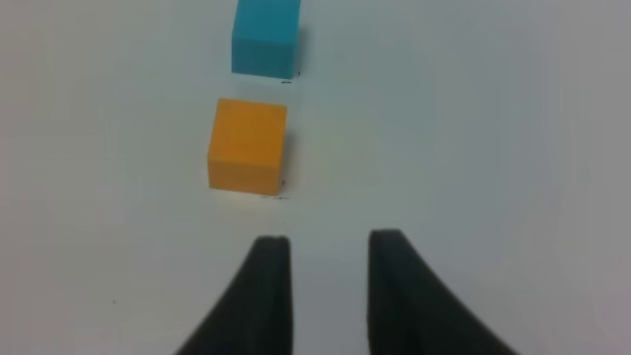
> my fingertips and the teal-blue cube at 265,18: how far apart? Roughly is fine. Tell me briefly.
Right now, the teal-blue cube at 265,18 is 29 cm from the gripper tips.
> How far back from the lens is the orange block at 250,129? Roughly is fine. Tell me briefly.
Relative to the camera, the orange block at 250,129 sits at a depth of 36 cm.
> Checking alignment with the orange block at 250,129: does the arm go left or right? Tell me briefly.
Compared with the jaws, the orange block at 250,129 is off to the left.
